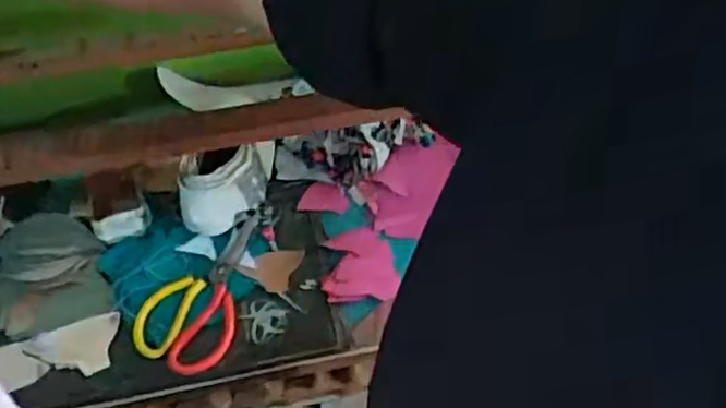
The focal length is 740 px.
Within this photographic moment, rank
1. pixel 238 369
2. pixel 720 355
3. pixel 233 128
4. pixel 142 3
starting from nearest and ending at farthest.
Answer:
pixel 142 3, pixel 720 355, pixel 233 128, pixel 238 369

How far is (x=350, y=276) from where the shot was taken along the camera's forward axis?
88.9cm

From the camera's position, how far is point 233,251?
897mm

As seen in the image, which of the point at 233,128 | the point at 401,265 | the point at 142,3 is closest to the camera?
the point at 142,3

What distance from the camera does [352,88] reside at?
347mm

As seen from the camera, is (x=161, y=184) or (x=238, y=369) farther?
(x=161, y=184)

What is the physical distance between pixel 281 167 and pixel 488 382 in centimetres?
58.6

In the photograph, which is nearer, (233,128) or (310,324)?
(233,128)

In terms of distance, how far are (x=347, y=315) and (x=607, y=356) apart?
1.410 ft

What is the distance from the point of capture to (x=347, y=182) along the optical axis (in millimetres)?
992

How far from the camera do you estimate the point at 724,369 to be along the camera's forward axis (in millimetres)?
464

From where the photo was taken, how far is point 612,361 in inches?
18.71

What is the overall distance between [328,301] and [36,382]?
0.333 m

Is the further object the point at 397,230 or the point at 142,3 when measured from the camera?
the point at 397,230

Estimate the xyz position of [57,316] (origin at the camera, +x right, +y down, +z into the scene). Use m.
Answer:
(-0.350, 0.129, 0.843)

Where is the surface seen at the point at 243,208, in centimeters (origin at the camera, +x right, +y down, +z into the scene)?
(-14.9, 0.6, 92.0)

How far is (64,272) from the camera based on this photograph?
852 millimetres

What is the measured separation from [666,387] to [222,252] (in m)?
0.563

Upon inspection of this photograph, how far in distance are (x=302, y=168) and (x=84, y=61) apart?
31.9 centimetres

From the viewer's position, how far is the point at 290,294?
0.877 meters

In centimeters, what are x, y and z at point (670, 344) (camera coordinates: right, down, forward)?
(19.6, 8.9, 46.9)

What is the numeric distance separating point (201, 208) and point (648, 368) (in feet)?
1.833

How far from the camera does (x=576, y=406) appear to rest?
18.75 inches
